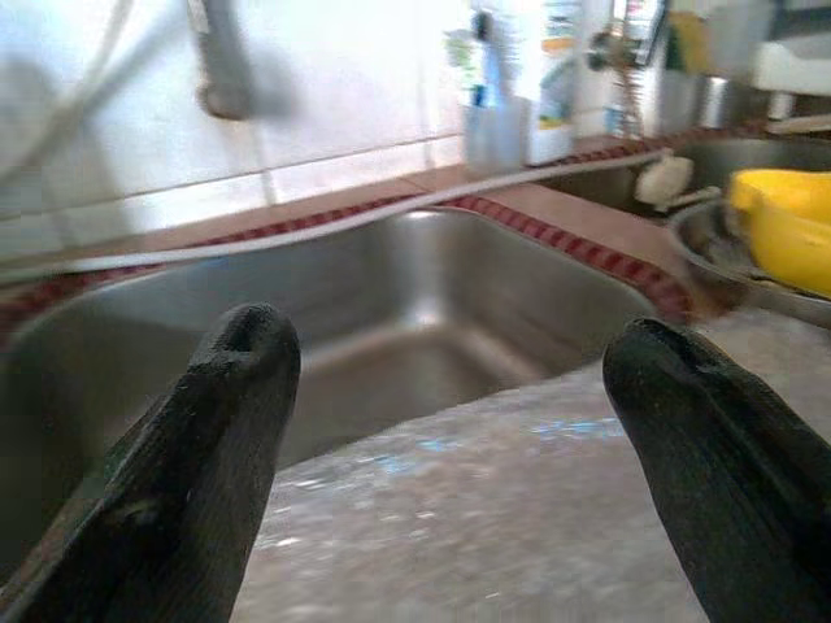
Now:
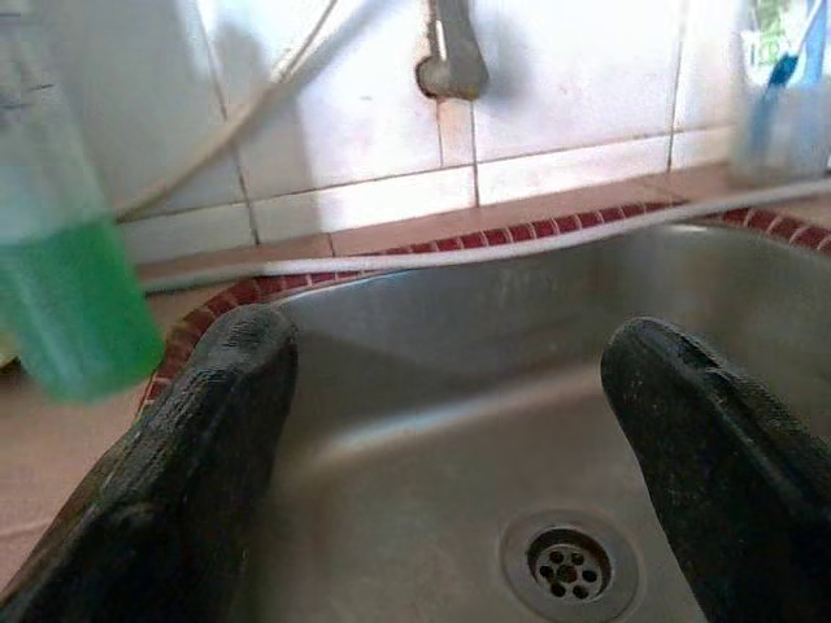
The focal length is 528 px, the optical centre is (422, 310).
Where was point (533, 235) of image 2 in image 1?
[308, 225]
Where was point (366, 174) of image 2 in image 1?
[167, 183]
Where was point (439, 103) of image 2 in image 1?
[224, 122]
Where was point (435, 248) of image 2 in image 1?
[226, 240]
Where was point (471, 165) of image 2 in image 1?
[263, 171]
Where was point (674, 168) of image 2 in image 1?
[431, 167]
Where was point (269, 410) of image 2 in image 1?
on the gripper
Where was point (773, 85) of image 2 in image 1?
[473, 105]
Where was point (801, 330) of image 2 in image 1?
[503, 281]
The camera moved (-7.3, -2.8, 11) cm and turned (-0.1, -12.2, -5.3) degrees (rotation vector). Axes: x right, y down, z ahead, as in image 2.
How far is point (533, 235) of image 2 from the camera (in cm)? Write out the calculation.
In image 1: (308, 225)
Lens distortion: small
Corrected for the turn = (308, 225) rotated by (0.1, 12.2, 5.3) degrees = (430, 221)
Shift in x = 430 - 533 = -103 px
Pixels from centre = 430 - 422 = 8 px
Depth = (focal length * move right - pixels from centre * move ahead) / shift = (528 * (-7.3) - 8 * 11) / (-103) = (-3854.4 - 88) / (-103) = -3942.4 / (-103) = 38.3 cm
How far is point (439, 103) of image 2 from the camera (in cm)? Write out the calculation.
In image 1: (224, 122)
Lens distortion: small
Corrected for the turn = (224, 122) rotated by (0.1, 12.2, 5.3) degrees = (361, 119)
Shift in x = 361 - 439 = -78 px
Pixels from centre = 361 - 422 = -61 px
Depth = (focal length * move right - pixels from centre * move ahead) / shift = (528 * (-7.3) - (-61) * 11) / (-78) = (-3854.4 - (-671)) / (-78) = -3183.4 / (-78) = 40.8 cm
